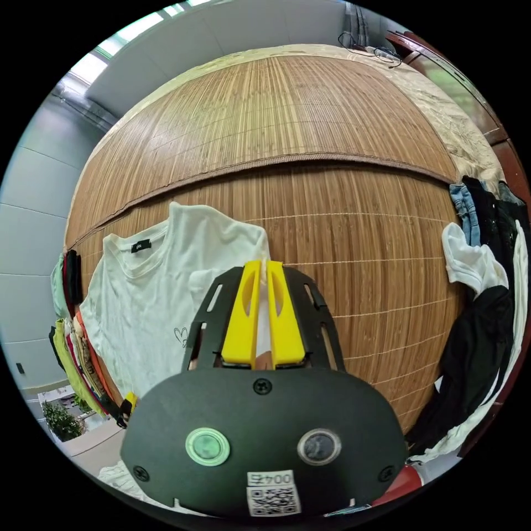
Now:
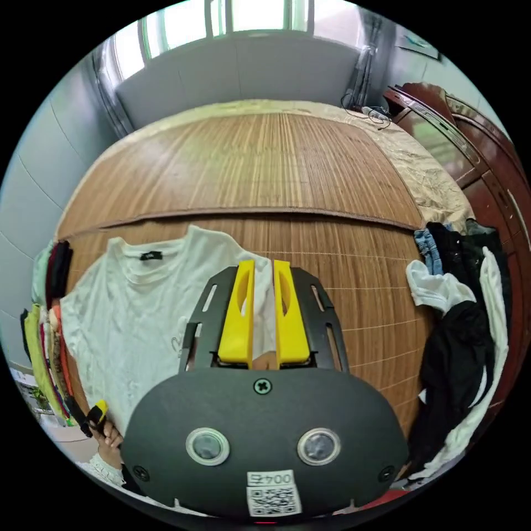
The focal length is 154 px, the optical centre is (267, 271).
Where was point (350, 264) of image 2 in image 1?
[375, 226]
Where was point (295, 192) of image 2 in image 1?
[294, 136]
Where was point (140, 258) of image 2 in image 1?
[132, 251]
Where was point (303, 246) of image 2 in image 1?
[310, 206]
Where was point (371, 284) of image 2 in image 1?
[401, 253]
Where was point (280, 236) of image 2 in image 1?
[278, 195]
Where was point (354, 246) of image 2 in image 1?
[379, 202]
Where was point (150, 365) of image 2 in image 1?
[161, 355]
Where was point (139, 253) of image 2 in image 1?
[130, 245]
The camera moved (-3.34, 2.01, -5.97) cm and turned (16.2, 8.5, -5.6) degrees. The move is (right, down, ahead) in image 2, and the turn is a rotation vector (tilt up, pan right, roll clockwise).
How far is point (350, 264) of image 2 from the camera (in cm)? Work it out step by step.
Same point in image 1: (375, 226)
Lens distortion: too large to triangulate
Depth: about 26.6 cm
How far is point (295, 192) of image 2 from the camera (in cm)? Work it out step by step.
Same point in image 1: (294, 136)
Lens distortion: too large to triangulate
Depth: about 31.1 cm
